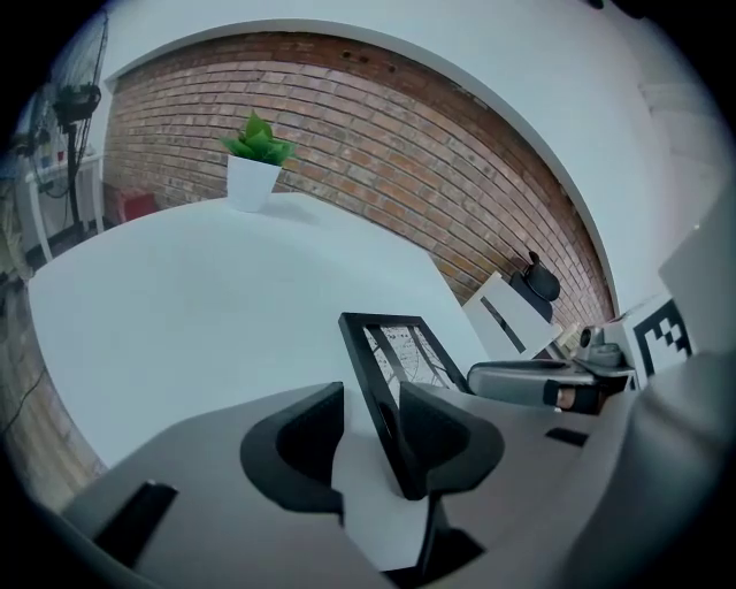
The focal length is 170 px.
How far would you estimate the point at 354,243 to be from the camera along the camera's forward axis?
38.9 centimetres

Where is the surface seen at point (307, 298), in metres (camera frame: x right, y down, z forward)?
(-0.068, 0.002, 0.184)

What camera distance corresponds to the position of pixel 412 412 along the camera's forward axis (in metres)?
0.085

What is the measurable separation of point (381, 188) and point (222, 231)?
590 millimetres

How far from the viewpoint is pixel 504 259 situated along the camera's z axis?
2.440 ft

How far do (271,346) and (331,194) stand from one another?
0.683 metres

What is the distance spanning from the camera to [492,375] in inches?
4.89

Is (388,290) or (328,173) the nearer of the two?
(388,290)

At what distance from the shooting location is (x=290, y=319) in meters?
0.153

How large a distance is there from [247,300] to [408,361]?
0.161 m

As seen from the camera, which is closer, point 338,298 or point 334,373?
point 334,373

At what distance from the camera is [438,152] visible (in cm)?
52.8

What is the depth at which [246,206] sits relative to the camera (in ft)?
0.874

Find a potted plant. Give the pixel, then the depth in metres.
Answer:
[257,160], 0.227 metres

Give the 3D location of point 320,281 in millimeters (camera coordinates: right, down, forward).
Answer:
(-64, -20, 219)

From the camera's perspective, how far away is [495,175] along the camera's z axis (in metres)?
0.547

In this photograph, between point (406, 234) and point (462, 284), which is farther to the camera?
point (462, 284)

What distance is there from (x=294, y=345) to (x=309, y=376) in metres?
0.030
